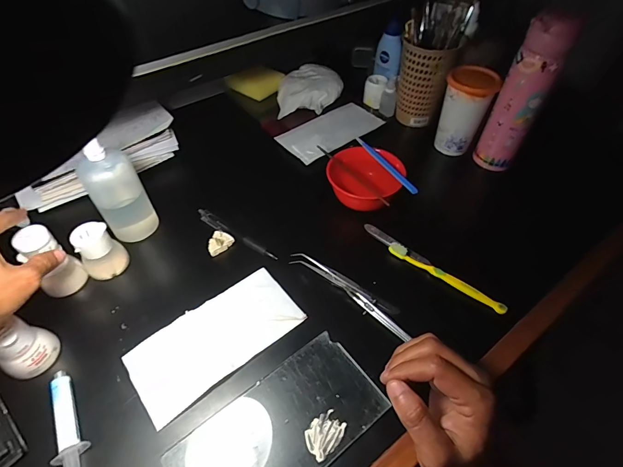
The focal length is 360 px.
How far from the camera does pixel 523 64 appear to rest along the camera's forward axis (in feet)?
1.562

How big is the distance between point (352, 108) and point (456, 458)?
0.596 metres

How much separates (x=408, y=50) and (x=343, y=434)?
1.853 ft

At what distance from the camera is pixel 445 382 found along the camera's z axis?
0.279 meters

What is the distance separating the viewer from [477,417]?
0.269 metres

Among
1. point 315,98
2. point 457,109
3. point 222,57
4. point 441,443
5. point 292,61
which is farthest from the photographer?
point 292,61

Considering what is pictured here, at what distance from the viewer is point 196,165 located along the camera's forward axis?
2.431 feet

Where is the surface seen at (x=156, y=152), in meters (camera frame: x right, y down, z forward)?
(-0.254, -0.133, 0.583)

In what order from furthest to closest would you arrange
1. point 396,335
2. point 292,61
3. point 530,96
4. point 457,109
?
point 292,61 > point 457,109 > point 530,96 > point 396,335

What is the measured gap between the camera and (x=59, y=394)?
353 millimetres

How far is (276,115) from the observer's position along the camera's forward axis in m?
0.680

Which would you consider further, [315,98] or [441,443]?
[315,98]

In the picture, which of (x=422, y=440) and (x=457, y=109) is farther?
(x=457, y=109)

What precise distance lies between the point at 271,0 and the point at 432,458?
1.946 ft

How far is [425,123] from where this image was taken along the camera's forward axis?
0.655m

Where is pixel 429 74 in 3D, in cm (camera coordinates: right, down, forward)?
(19.3, -26.0, 58.3)

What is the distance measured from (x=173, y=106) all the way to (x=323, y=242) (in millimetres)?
432

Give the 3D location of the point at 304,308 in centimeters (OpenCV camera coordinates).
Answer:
(-0.9, 9.0, 42.7)

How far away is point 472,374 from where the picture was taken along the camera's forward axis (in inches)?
11.57

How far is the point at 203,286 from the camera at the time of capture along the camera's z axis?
1.934ft

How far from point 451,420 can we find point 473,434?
0.018 m

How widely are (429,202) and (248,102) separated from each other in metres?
0.422
